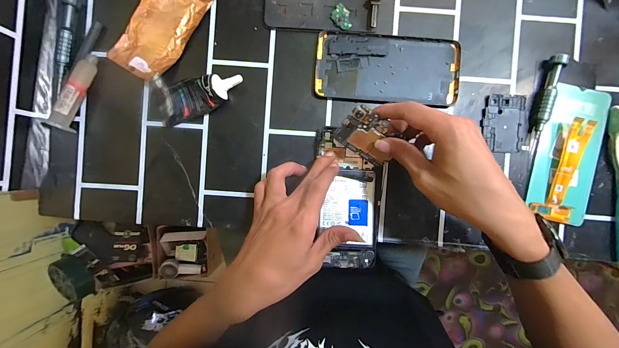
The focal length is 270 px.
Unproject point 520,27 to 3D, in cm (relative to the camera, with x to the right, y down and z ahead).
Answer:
(24.4, -16.9, 31.2)

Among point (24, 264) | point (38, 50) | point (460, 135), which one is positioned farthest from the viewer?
point (24, 264)

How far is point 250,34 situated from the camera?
0.313 metres

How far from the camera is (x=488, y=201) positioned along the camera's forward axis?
0.667 ft

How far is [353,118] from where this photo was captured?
0.854 feet

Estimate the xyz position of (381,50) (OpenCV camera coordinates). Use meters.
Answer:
(0.082, -0.140, 0.306)

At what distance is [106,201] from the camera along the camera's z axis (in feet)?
1.023

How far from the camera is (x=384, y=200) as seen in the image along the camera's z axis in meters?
0.315

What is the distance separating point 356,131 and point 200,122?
0.178 m

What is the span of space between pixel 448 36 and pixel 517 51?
3.26 inches

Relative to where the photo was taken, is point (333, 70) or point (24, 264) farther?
point (24, 264)

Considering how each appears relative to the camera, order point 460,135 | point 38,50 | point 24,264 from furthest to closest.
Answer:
point 24,264, point 38,50, point 460,135

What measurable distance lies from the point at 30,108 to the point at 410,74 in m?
0.423

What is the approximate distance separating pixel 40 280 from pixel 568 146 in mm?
1364

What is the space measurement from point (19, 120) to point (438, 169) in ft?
1.388

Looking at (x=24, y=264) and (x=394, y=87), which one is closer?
(x=394, y=87)

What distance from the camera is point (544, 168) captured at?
12.24 inches

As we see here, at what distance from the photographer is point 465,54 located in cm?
31.4

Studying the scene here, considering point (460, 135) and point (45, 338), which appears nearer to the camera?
point (460, 135)

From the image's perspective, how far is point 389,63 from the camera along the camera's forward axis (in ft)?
1.017

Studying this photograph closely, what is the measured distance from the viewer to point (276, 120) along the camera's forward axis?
31.4 cm

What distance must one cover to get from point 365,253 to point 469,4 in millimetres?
311

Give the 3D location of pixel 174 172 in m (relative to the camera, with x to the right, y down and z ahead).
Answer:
(-0.157, -0.002, 0.313)
